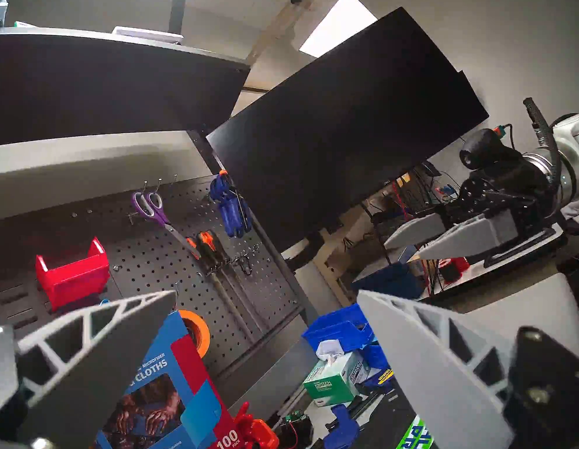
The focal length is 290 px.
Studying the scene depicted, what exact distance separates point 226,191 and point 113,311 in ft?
2.31

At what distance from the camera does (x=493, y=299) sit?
2.454 ft

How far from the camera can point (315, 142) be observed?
0.68 m

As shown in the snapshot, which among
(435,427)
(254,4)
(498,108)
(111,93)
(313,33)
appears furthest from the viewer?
(254,4)

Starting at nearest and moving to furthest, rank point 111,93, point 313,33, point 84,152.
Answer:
point 111,93 → point 84,152 → point 313,33

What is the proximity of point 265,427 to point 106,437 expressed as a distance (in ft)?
0.84

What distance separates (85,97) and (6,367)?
2.373ft

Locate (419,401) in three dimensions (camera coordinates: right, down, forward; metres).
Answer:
(0.038, 0.051, 0.078)

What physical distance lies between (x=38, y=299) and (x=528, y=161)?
76.9 centimetres

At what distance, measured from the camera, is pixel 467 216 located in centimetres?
30.8

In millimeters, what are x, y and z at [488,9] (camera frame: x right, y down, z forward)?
(1481, -1546, 1713)

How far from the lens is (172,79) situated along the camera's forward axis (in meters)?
0.67

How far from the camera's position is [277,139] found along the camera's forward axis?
682 millimetres

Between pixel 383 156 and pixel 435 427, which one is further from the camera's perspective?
pixel 383 156

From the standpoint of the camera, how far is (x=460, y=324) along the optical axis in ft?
0.25

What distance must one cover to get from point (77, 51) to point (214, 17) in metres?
1.85

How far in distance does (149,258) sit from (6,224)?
0.31 meters

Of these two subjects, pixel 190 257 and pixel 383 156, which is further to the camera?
pixel 190 257

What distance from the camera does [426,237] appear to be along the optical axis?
33.8 cm

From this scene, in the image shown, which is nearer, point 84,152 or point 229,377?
point 229,377

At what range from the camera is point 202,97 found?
2.671 ft

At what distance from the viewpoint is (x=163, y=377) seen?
1.219 ft

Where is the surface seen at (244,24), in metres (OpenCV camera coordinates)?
(-0.351, -1.649, 2.151)
